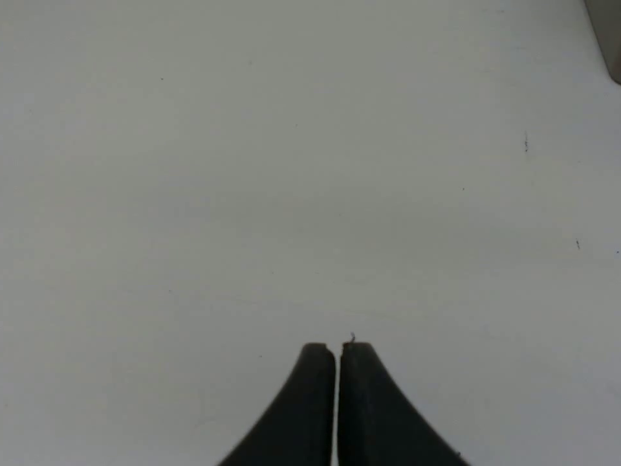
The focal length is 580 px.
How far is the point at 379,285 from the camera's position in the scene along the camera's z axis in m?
0.256

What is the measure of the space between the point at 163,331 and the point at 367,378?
0.153 m

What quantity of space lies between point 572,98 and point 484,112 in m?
0.061

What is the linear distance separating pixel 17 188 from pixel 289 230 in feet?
0.411

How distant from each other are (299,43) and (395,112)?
0.259 feet

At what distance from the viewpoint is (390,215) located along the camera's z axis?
0.281 m

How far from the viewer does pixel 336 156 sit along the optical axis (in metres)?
0.303

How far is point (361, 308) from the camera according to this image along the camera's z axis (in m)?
0.248

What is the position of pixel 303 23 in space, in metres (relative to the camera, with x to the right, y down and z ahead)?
(-0.004, -0.133, 0.373)

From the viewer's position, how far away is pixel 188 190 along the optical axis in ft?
0.919

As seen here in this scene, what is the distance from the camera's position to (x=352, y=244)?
268 millimetres

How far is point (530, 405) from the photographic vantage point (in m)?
0.228

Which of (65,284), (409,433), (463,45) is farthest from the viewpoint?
(463,45)

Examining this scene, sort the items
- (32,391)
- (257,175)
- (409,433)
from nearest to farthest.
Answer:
(409,433), (32,391), (257,175)

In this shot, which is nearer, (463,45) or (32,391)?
(32,391)

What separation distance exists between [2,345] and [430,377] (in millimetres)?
165

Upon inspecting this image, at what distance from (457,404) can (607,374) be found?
68 mm

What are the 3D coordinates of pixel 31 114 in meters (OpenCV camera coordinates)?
(-0.141, -0.060, 0.303)

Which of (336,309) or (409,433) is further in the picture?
(336,309)

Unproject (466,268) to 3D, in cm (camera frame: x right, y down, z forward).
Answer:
(7.2, 1.6, 26.6)

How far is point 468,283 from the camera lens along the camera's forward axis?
26.1 cm

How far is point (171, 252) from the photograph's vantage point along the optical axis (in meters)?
0.258

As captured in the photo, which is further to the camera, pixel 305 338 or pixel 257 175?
pixel 257 175
